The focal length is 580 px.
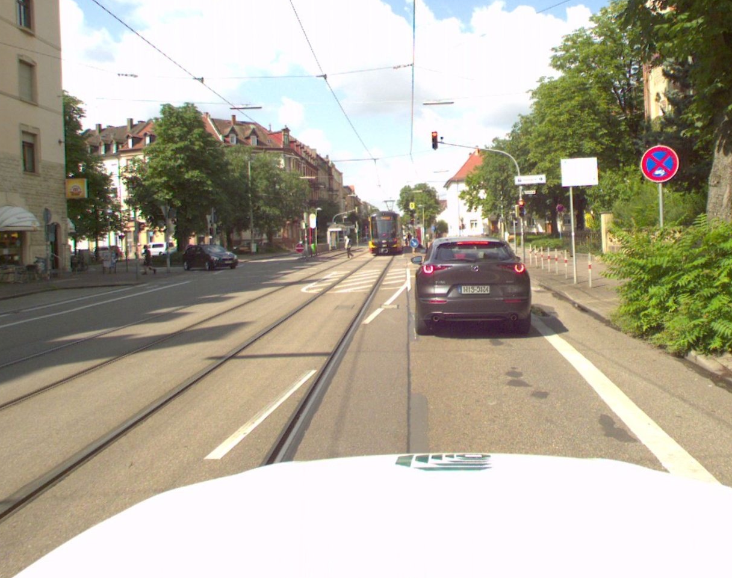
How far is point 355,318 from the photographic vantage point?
1125 centimetres

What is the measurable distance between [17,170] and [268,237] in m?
47.9

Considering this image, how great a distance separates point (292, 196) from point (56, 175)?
4343 centimetres

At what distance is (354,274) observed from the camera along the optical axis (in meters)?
24.6

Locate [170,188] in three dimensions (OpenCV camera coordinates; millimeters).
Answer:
(-15401, -8184, 49025)

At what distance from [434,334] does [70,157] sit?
122 ft

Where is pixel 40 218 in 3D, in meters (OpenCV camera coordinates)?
(-15.83, -3.61, 30.94)

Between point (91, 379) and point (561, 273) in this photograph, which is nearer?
point (91, 379)

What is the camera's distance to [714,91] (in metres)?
7.55

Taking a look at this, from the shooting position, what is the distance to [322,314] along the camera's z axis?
11913 millimetres

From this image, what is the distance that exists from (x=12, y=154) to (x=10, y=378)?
25.3m

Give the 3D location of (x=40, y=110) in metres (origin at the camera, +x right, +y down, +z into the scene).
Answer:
(-16.08, -8.96, 30.85)

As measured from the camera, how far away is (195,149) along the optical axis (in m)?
48.8

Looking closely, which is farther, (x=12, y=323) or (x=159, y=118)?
(x=159, y=118)

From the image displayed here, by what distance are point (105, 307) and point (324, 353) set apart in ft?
37.7

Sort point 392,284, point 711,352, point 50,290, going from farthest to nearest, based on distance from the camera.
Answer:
point 50,290 > point 392,284 > point 711,352

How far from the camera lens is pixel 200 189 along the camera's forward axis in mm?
49243

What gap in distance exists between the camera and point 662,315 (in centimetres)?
779

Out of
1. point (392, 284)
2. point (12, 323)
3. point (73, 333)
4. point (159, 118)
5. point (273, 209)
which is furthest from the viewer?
point (273, 209)

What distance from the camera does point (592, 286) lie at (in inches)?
574

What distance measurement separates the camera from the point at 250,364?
24.6 ft

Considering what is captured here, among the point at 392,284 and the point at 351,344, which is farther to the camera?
the point at 392,284

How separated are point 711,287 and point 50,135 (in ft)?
109
